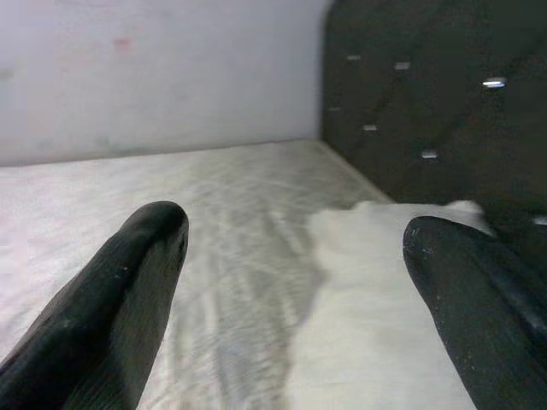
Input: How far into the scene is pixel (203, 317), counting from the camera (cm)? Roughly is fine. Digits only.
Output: 61
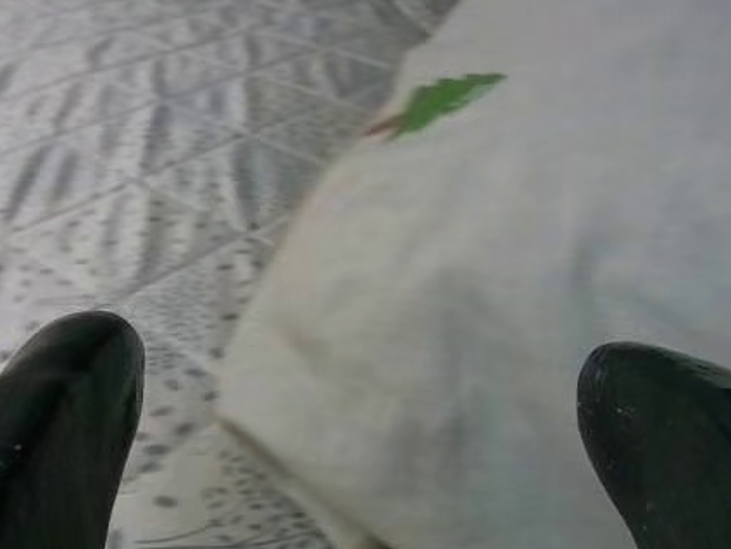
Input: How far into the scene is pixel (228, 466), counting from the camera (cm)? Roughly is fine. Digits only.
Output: 27
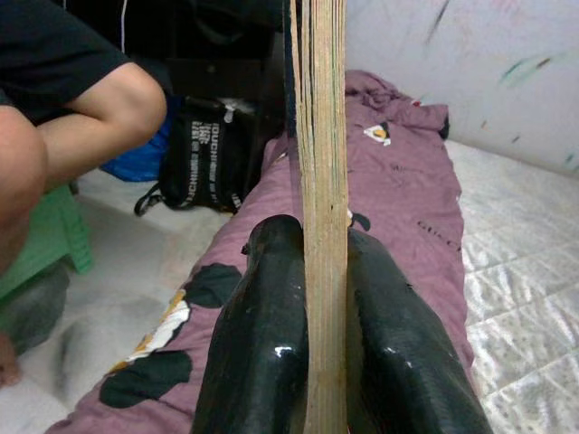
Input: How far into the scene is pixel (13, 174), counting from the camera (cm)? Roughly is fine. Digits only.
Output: 44
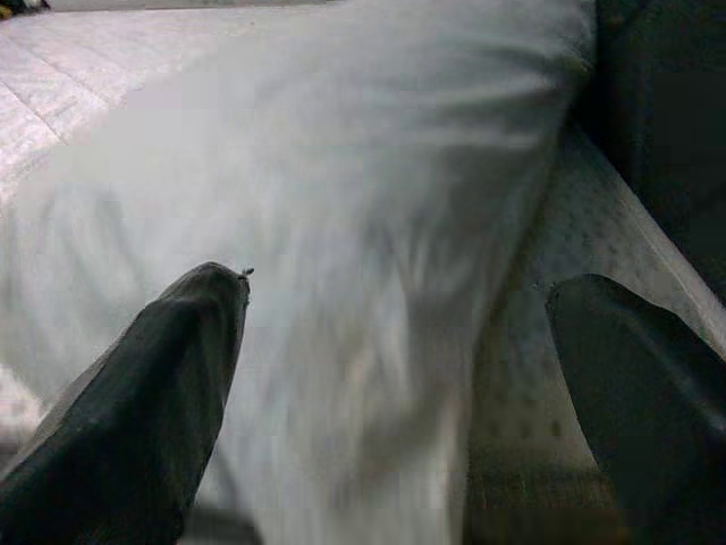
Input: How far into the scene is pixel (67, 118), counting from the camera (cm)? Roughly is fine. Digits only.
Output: 68
